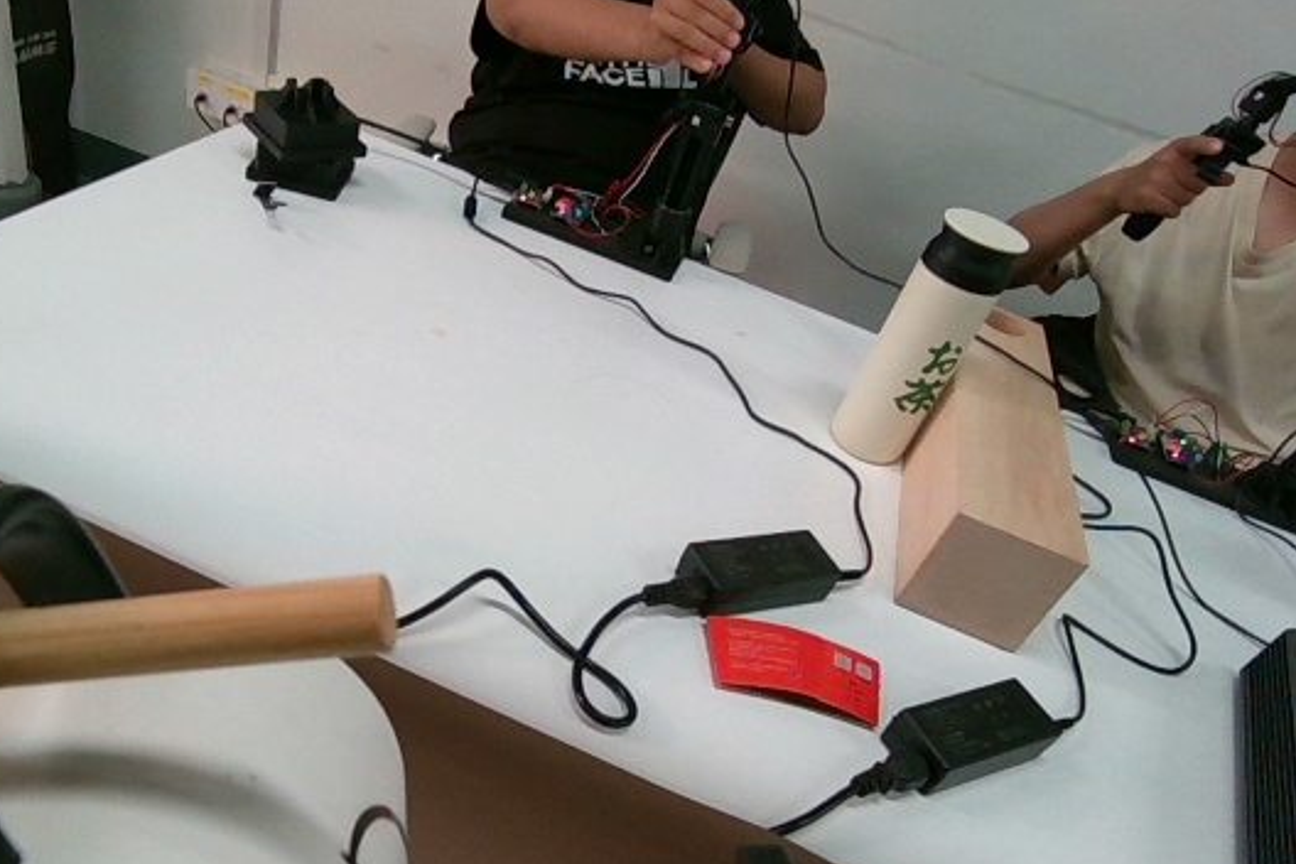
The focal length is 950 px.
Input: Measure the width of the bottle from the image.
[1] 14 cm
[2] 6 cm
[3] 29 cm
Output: 2
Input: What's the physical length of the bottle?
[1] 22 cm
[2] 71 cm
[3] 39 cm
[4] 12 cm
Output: 1
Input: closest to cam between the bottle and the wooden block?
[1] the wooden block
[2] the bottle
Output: 1
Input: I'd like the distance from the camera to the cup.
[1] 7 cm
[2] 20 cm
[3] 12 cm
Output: 3
